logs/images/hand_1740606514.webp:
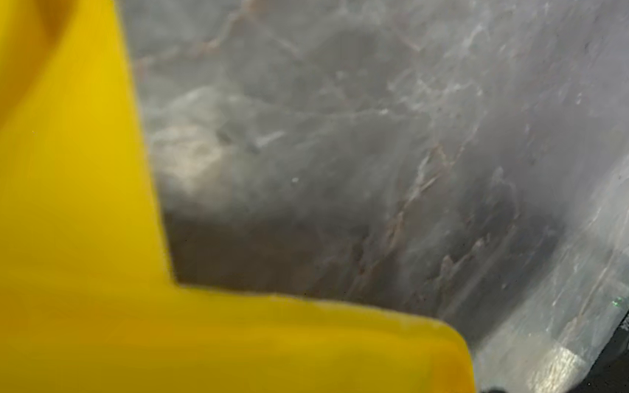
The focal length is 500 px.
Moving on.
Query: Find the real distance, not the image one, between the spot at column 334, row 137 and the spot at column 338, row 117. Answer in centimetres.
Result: 0.3 centimeters
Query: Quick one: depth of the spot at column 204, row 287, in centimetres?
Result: 8.2 centimeters
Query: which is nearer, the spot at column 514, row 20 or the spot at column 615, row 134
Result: the spot at column 514, row 20
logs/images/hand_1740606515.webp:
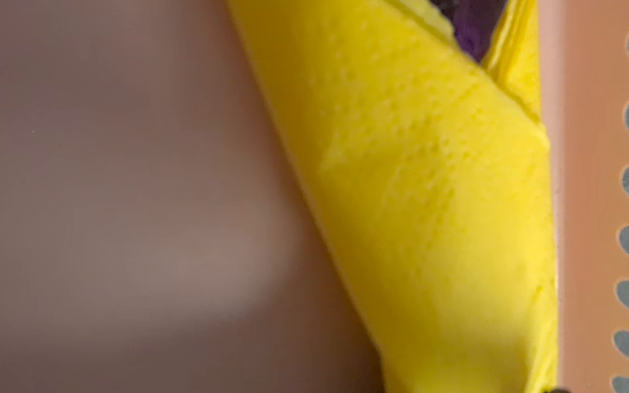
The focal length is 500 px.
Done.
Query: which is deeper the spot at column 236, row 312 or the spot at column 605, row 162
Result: the spot at column 605, row 162
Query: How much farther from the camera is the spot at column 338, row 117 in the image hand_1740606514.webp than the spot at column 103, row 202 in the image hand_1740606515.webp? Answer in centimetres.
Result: 2.7 centimeters
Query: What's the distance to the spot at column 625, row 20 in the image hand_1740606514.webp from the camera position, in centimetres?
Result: 13.7 centimeters
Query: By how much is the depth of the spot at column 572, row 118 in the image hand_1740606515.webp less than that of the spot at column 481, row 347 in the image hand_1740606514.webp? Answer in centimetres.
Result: 6.8 centimeters
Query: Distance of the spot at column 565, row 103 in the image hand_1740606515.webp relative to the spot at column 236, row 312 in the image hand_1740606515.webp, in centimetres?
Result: 7.2 centimeters
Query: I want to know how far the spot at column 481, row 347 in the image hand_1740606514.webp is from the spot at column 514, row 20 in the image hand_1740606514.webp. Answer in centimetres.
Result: 10.3 centimeters
